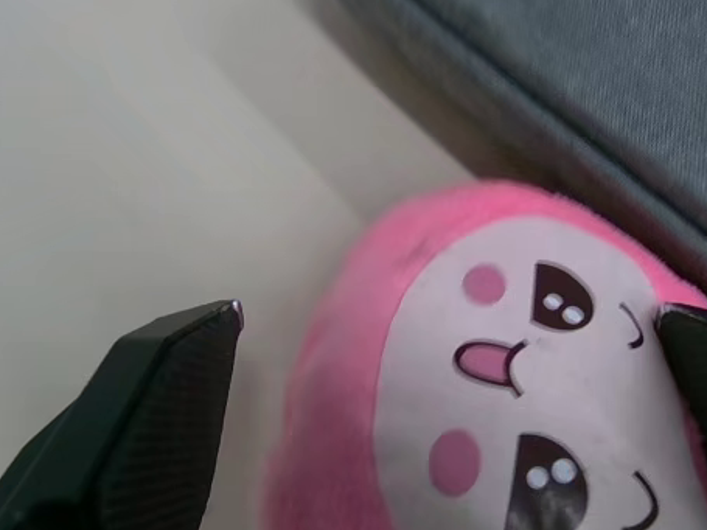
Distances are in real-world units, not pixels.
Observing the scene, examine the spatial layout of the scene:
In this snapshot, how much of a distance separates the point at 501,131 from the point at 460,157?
0.065 feet

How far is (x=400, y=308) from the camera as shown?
0.304 feet

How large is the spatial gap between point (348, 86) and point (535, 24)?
0.053 m

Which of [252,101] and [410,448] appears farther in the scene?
[252,101]

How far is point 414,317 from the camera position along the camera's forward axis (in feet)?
0.300

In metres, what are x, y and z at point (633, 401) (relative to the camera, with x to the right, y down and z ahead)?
(0.041, 0.020, 0.088)

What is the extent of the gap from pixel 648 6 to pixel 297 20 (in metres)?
0.087

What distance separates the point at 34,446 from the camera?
6.6 centimetres

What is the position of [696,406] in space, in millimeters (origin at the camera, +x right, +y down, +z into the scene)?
(51, 21, 87)

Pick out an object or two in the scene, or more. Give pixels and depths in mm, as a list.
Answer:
- pink plush toy (516, 434): 82 mm

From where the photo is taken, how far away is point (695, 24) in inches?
4.26

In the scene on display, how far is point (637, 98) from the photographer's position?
104 mm

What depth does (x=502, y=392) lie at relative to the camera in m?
0.086

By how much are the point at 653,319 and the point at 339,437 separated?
53 mm

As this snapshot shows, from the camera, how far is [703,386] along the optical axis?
0.086 metres

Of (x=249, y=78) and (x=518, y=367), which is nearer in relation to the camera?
(x=518, y=367)

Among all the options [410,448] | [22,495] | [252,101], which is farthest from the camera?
[252,101]

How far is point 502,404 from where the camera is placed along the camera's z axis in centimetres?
8.5
